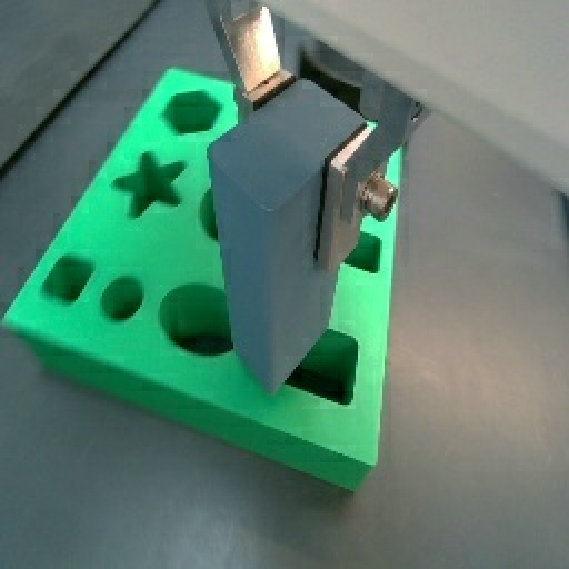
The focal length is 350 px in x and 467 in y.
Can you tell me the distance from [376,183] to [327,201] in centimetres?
1.7

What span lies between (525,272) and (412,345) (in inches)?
5.18

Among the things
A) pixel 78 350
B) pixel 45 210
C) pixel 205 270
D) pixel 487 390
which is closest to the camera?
pixel 78 350

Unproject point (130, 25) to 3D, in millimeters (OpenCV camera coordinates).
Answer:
(-197, -262, 459)

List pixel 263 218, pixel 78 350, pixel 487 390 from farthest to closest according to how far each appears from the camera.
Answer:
pixel 487 390 > pixel 78 350 > pixel 263 218

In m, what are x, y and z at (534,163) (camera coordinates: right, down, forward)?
(0.044, -0.016, 0.058)

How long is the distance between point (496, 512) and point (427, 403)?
63 mm

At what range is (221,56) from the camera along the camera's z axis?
0.447 m

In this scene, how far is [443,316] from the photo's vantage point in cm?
28.5

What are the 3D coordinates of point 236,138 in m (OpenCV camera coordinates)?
(-0.014, -0.038, 0.119)

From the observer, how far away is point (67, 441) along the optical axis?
0.228 metres

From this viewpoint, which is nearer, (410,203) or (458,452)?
(458,452)

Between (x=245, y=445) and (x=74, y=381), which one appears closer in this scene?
(x=245, y=445)

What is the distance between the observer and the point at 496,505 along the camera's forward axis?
0.731 feet

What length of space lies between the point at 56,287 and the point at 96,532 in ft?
0.395

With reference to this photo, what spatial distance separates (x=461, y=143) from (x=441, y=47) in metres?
0.383

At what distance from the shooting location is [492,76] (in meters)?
0.058

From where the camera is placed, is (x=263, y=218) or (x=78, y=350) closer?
(x=263, y=218)

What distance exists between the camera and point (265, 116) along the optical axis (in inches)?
4.89

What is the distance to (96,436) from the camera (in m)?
0.230

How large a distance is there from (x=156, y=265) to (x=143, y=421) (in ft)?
0.263

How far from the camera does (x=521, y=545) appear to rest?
213mm

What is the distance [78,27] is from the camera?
40.3 cm
